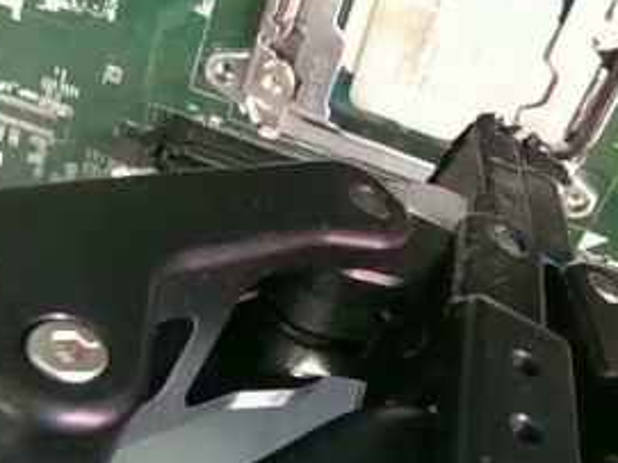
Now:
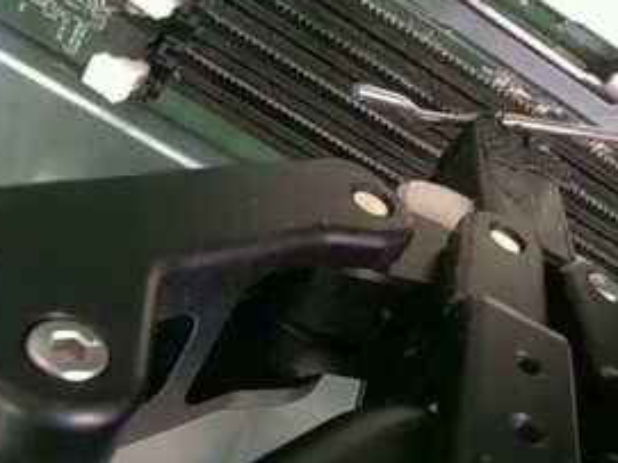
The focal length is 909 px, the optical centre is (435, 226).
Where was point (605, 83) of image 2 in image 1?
hidden
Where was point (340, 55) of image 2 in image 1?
hidden
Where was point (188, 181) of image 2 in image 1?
on the gripper
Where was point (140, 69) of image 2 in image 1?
hidden
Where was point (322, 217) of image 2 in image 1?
on the gripper
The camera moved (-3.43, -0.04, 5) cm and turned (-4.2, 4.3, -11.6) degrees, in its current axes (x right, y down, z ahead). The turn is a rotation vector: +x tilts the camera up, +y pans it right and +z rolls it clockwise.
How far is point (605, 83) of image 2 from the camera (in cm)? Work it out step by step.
Match in image 1: hidden, so can't triangulate
Depth ~ 17.3 cm
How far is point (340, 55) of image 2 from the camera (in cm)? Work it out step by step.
Match in image 1: hidden, so can't triangulate
Depth ~ 17.8 cm
